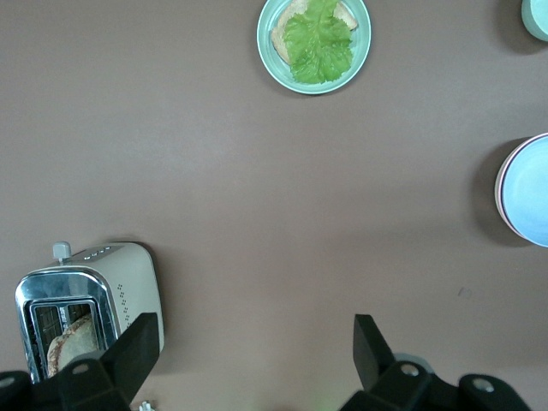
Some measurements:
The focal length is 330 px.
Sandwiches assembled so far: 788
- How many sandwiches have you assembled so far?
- 788 sandwiches.
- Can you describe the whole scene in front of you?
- You are looking down at a plain grey-beige surface with a toaster holding bread at the lower left. A plate with bread and a green leaf sits near the top, and more round dishware is at the right edge. Two dark gripper fingers reach in from the bottom.
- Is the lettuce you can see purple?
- No, it's green.
- Camera-to-blue plate at pixel column 531, row 193 range? Tell me briefly.
- Estimated at 0.60 m.
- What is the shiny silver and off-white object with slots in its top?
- A toaster.
